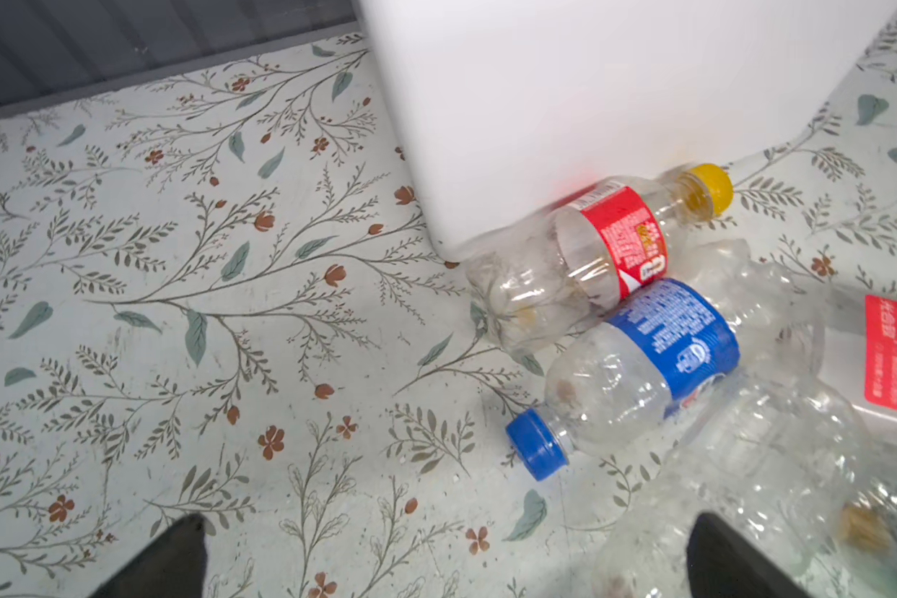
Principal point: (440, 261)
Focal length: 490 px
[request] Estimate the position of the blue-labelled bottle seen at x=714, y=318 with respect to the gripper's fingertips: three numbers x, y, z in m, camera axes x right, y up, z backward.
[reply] 0.130, 0.028, -0.139
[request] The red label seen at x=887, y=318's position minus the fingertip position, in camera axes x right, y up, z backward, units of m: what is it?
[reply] 0.213, 0.028, -0.138
